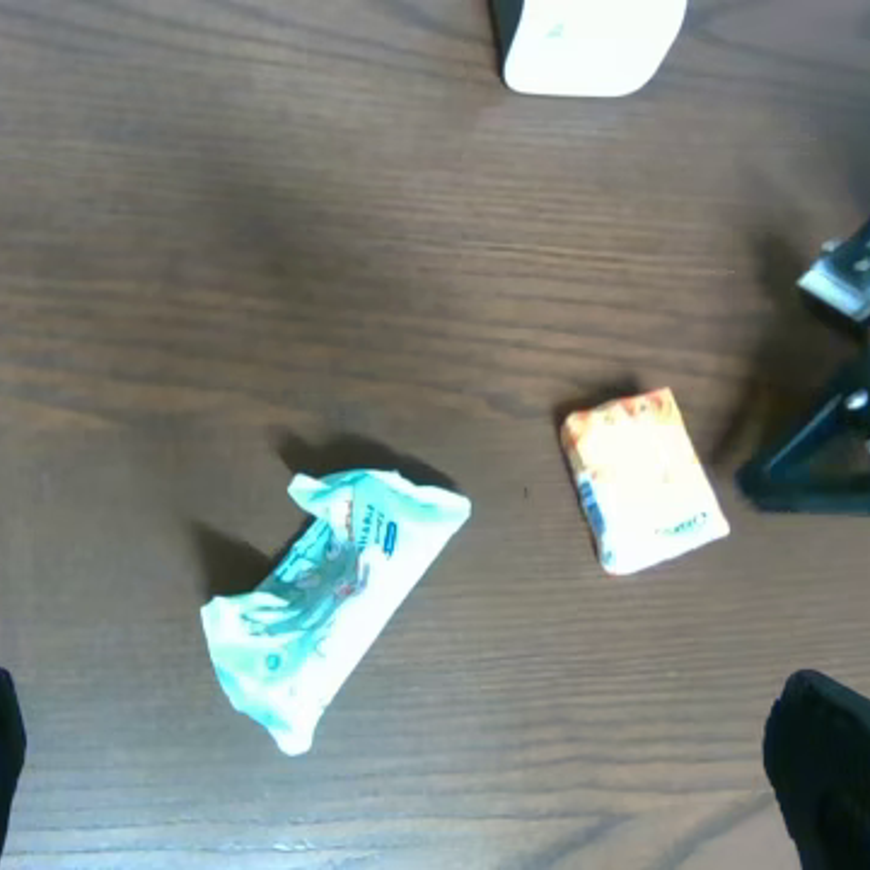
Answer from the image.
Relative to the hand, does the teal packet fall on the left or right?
Left.
